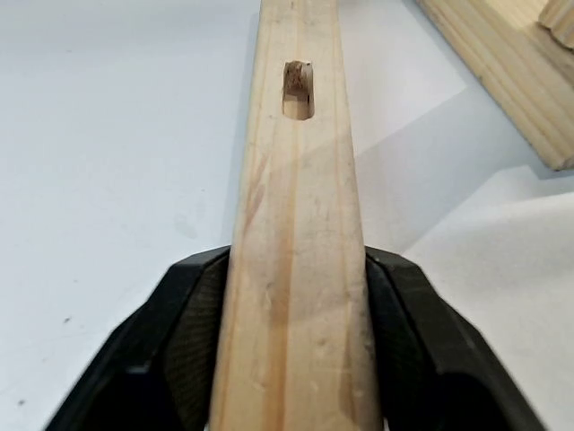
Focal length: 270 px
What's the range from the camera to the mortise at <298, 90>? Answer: The depth is 12.4cm.
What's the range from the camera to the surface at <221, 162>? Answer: The depth is 13.0cm.
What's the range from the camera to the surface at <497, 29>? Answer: The depth is 15.4cm.
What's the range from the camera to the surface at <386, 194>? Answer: The depth is 12.2cm.
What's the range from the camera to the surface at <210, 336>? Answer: The depth is 7.1cm.
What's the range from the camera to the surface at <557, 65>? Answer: The depth is 13.4cm.
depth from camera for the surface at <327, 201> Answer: 8.8cm, roughly.
